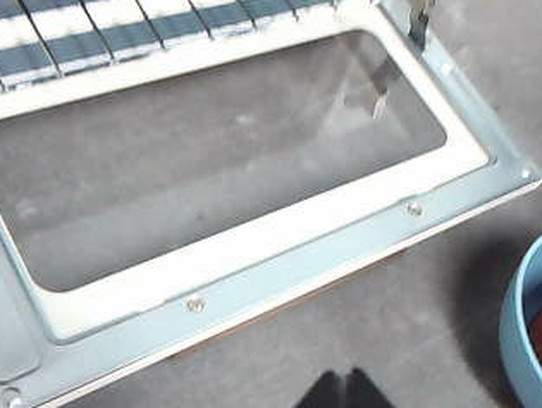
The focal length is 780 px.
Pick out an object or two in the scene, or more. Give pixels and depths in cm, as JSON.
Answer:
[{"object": "blue bowl", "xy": [523, 341], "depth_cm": 33.8}, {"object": "oven door", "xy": [227, 274], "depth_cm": 33.7}]

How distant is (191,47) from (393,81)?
145mm

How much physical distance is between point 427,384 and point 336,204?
0.331 ft

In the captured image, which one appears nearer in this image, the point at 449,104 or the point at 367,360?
the point at 367,360

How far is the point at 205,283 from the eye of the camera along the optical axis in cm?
33.3

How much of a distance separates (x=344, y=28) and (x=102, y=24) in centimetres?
14.9

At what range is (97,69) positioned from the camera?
0.382 metres

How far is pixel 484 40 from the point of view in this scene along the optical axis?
52.8cm

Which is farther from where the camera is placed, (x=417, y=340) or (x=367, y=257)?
(x=417, y=340)

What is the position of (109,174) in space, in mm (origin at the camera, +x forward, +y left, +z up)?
(400, 80, 15)

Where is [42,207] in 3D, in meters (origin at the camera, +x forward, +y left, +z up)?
(0.382, 0.107, -0.002)

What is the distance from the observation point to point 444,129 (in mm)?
418

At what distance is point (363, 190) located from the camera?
14.93 inches

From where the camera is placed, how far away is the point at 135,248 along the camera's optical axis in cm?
38.2

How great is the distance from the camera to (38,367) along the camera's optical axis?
298mm

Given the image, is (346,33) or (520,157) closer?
(520,157)

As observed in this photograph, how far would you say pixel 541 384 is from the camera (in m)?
0.335

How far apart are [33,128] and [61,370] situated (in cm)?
15.0
